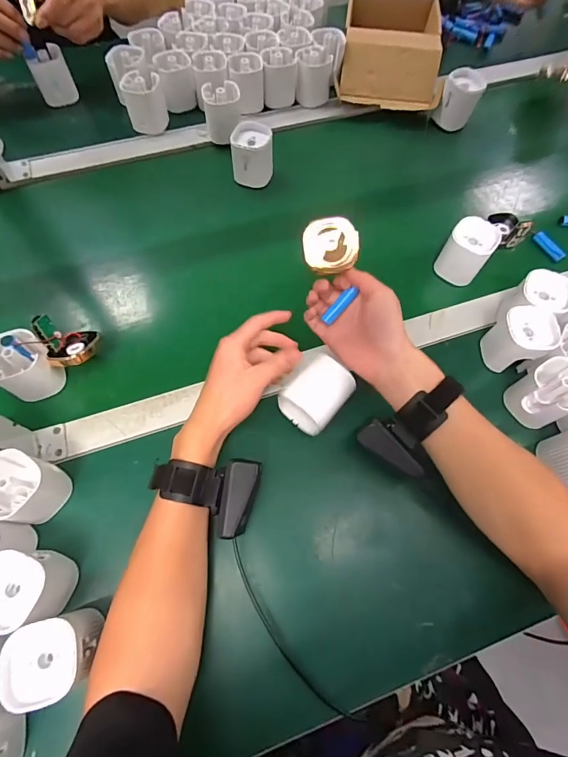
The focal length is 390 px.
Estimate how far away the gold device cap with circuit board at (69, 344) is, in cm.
42.6
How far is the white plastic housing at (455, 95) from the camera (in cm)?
64.1
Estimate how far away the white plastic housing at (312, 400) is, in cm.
41.2
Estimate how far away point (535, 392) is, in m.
0.392
